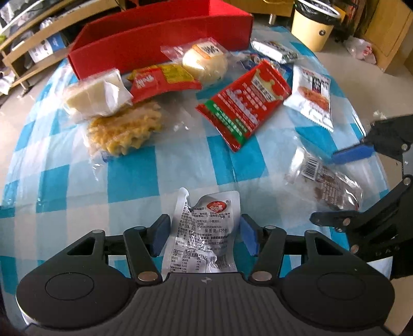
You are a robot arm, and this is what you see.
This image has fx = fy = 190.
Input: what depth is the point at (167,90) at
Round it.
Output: around 0.19 m
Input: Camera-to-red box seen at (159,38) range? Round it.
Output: around 0.22 m
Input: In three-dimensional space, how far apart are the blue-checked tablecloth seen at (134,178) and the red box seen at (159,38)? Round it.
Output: around 0.20 m
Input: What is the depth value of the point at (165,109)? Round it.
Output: around 0.21 m
